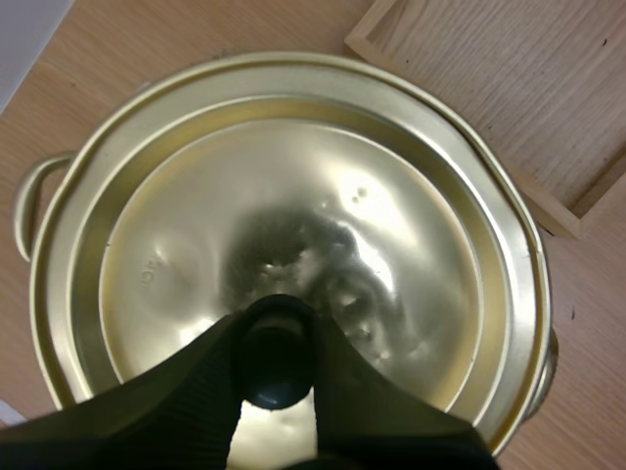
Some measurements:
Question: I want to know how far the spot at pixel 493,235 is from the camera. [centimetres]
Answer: It's roughly 12.4 cm from the lens.

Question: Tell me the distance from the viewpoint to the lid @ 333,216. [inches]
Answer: Maybe 5.3 in.

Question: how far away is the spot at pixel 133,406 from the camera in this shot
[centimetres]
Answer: Close to 6.8 cm.

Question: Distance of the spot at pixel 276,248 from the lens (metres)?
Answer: I'd estimate 0.137 m.

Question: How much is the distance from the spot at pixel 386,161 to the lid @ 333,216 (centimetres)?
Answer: My estimate is 2.6 cm.

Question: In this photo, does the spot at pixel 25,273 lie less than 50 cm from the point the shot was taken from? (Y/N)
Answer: Y

